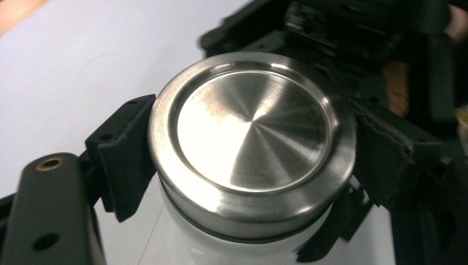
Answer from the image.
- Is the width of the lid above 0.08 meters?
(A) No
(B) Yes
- A
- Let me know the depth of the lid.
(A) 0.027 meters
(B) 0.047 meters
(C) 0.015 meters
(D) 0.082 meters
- D
